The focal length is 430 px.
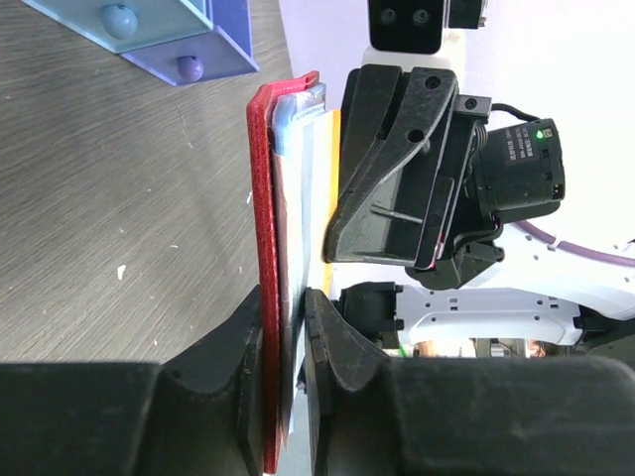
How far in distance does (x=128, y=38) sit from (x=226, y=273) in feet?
0.746

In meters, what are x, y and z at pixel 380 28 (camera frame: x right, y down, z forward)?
(0.034, -0.115, 0.237)

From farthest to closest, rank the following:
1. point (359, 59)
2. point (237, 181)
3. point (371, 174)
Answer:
1. point (359, 59)
2. point (237, 181)
3. point (371, 174)

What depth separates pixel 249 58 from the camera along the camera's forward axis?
0.320m

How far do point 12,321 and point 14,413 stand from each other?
0.214 metres

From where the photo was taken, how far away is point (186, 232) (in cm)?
35.8

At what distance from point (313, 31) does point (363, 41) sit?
0.268 ft

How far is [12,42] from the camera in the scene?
0.211m

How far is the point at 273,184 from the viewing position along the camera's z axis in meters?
0.098

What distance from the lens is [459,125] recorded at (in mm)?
236

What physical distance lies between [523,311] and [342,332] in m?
0.447

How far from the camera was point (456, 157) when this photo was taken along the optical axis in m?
0.236

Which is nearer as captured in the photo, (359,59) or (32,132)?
(32,132)

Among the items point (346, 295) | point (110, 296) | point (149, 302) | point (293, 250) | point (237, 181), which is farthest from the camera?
point (346, 295)

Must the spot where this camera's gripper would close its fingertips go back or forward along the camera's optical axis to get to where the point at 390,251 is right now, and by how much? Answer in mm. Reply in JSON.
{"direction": "forward", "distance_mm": 73}

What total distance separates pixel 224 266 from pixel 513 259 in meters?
0.261

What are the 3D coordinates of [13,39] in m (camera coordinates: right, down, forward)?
(-0.158, -0.103, 0.212)

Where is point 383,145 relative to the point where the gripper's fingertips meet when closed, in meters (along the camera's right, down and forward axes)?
(0.042, -0.062, 0.055)

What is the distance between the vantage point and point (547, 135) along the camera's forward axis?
0.291 metres

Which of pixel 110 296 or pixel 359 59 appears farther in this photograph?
pixel 359 59

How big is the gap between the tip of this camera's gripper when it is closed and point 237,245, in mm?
313

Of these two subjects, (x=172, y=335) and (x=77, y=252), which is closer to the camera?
(x=77, y=252)

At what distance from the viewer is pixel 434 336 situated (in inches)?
20.11

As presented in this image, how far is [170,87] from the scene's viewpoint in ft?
1.146

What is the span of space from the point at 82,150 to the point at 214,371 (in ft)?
0.763

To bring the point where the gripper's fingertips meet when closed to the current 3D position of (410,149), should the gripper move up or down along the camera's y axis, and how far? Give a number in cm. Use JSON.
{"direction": "up", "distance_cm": 6.0}

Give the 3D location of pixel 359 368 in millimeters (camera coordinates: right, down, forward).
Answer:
(7, 23, 76)
